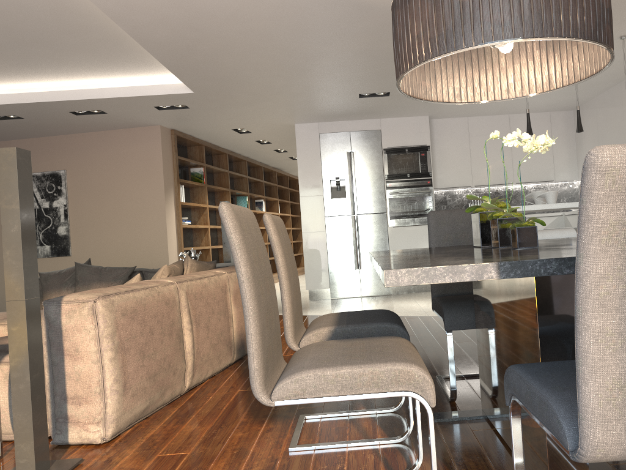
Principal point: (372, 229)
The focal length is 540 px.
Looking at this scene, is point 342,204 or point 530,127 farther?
point 342,204

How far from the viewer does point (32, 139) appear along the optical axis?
24.2ft

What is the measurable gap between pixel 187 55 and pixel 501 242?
3672mm

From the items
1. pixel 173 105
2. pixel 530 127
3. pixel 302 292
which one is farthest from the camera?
pixel 302 292

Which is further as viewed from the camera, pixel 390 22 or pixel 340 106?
pixel 340 106

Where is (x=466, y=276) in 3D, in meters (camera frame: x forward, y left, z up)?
(1.23, -0.22, -0.11)

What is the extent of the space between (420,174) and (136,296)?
544cm

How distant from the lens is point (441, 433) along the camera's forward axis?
7.35 ft

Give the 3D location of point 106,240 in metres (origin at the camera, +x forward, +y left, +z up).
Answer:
(7.21, 3.57, -0.15)

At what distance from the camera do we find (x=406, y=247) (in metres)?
7.61

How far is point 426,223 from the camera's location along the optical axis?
7.63 metres

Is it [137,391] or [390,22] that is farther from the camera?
[390,22]

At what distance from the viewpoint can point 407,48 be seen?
6.21 ft

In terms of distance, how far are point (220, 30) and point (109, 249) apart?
4.27m

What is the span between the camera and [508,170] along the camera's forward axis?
793cm

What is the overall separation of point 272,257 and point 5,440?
8.80 metres

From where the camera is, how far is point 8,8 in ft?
12.9

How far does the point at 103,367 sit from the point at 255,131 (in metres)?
5.91

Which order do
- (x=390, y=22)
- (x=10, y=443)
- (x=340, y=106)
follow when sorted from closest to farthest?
(x=10, y=443), (x=390, y=22), (x=340, y=106)

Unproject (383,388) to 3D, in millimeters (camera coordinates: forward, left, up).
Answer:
(1465, -31, -433)

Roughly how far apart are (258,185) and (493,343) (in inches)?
372

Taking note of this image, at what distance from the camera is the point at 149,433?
2.49 metres

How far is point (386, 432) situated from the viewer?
230 centimetres
